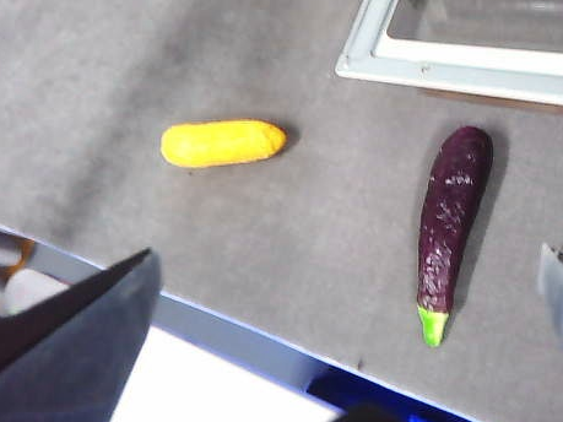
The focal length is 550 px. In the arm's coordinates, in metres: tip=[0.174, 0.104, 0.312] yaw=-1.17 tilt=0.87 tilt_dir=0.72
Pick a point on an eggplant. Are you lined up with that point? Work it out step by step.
Eggplant: at (464, 160)
Going straight down, the gripper lands at: (507, 367)
Offset right in the picture ≈ -0.011 m
Offset up in the picture ≈ 0.146 m
Picture right, in the arm's axes = (cos(yaw), sin(yaw)) = (cos(-1.17), sin(-1.17)) = (0.390, -0.921)
Picture up, in the arm's axes = (-sin(yaw), cos(yaw)) = (0.921, 0.390)
Move = offset right · picture right + offset up · picture up = -0.011 · (0.390, -0.921) + 0.146 · (0.921, 0.390) = (0.130, 0.067) m
New position = tip + move = (0.174, 0.104) + (0.130, 0.067) = (0.304, 0.171) m
Distance to move = √(0.130² + 0.067²) = 0.146 m
Lined up (within 0.02 m)? 0.146 ≥ 0.02, so no
